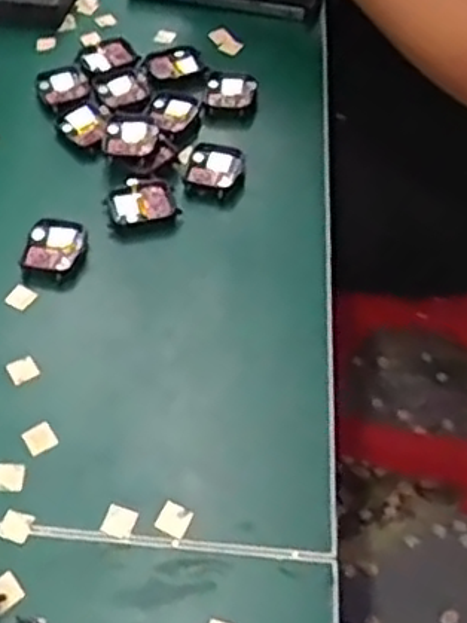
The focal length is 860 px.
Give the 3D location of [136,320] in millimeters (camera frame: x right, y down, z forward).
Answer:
(-60, 5, 524)

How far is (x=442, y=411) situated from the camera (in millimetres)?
1379

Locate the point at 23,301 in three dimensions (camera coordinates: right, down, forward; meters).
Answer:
(-0.130, -0.006, 0.524)

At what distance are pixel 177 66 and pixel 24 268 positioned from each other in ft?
0.742

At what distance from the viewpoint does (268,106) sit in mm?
639

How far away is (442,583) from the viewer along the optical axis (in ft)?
3.910

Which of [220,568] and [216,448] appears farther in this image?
[216,448]

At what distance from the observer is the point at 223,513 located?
0.451 metres

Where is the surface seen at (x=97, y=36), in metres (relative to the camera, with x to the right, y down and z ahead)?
(-0.110, -0.222, 0.677)

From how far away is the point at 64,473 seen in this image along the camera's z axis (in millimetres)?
460

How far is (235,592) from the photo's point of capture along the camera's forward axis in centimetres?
42.4

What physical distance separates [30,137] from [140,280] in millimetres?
154

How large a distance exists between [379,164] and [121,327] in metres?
0.440

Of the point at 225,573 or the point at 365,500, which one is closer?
the point at 225,573

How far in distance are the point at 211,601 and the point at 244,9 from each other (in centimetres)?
48.1

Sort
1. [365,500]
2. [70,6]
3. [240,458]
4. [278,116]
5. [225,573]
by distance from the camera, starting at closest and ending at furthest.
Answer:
[225,573] < [240,458] < [278,116] < [70,6] < [365,500]

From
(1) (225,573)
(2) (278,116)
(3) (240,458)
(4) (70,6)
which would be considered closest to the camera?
(1) (225,573)

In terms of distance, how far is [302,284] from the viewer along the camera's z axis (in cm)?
56.3

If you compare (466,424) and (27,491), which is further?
(466,424)

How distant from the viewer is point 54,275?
53.3 cm

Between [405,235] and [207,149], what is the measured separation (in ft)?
1.262

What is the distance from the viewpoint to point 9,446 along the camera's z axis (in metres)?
0.466

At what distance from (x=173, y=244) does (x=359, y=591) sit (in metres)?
0.764
